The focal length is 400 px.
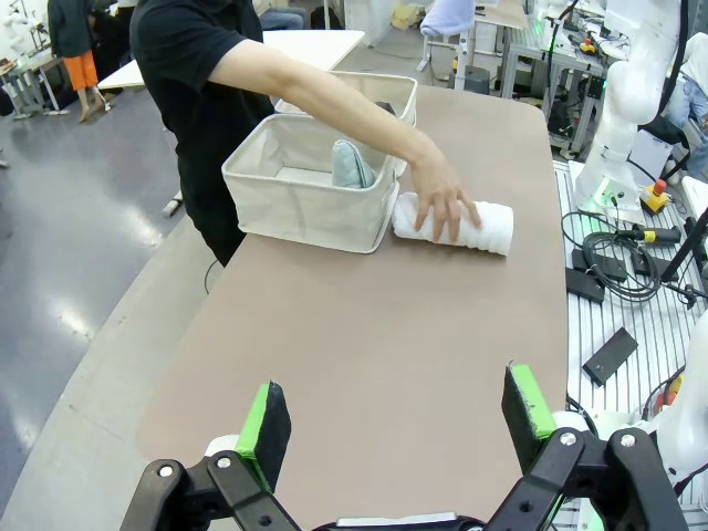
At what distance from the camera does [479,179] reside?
83.2cm

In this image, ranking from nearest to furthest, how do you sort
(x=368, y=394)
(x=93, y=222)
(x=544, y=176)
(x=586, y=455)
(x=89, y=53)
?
(x=586, y=455), (x=368, y=394), (x=544, y=176), (x=93, y=222), (x=89, y=53)

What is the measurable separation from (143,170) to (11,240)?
3.739ft

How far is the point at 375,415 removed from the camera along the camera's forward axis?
0.522 m

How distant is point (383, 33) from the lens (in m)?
3.764

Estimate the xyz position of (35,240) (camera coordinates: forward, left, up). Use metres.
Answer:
(2.082, 2.100, 0.199)

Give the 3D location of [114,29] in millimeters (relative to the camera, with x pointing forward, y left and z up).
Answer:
(3032, 2402, 2445)

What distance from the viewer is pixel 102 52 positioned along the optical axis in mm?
3063

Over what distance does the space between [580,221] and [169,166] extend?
243.6 centimetres

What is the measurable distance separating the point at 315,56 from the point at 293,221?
1020 millimetres

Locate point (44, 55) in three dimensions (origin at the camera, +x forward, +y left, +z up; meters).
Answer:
(2.812, 3.162, 2.213)

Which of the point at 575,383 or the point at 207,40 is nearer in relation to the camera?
the point at 207,40

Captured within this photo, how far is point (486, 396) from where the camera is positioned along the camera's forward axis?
530mm

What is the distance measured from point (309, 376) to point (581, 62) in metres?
2.117

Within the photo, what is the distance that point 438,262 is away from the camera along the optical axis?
688 millimetres

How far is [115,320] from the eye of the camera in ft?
5.501

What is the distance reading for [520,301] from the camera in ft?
2.064

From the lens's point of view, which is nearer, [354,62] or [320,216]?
[320,216]

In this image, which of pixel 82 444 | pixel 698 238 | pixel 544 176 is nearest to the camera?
pixel 698 238

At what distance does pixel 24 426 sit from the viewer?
1.303 m

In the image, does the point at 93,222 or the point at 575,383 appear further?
the point at 93,222

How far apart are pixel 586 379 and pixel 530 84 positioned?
8.389ft

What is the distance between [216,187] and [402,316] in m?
0.530
